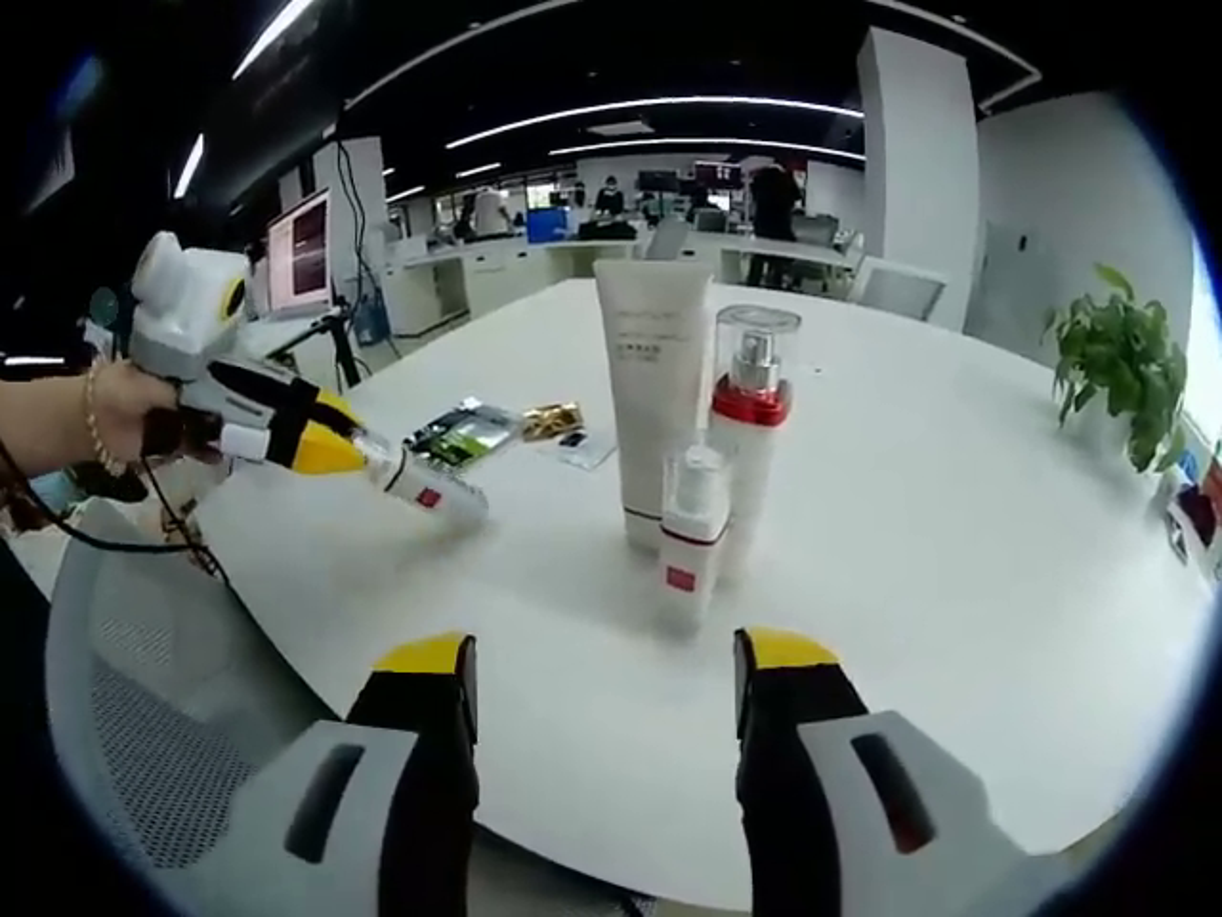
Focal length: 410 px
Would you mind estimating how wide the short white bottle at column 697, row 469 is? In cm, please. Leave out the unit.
2.9
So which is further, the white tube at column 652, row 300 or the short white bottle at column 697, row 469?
white tube
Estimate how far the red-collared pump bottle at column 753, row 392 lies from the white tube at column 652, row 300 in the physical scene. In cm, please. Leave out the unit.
6.7
